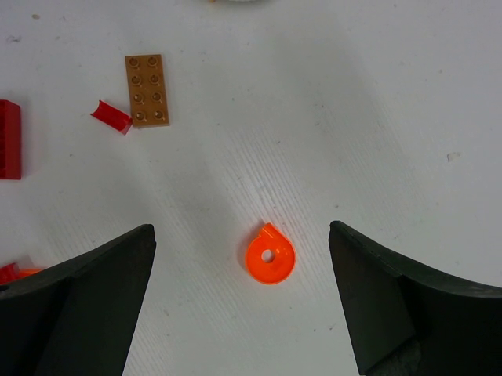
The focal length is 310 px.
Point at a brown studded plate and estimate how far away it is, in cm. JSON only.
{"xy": [145, 72], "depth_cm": 27.5}
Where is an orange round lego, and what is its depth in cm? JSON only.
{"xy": [271, 258], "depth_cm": 28.8}
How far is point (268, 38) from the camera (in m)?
0.30
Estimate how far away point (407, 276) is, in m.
0.08
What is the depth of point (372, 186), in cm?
32.0
